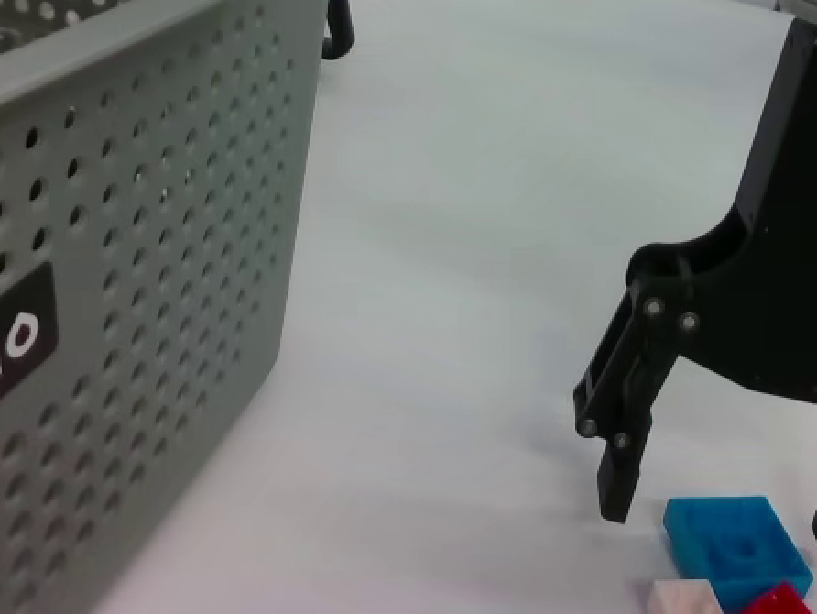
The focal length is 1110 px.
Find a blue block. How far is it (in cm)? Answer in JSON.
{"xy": [733, 541], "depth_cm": 31.5}
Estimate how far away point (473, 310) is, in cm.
41.0
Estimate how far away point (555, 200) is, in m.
0.494
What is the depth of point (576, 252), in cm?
45.7
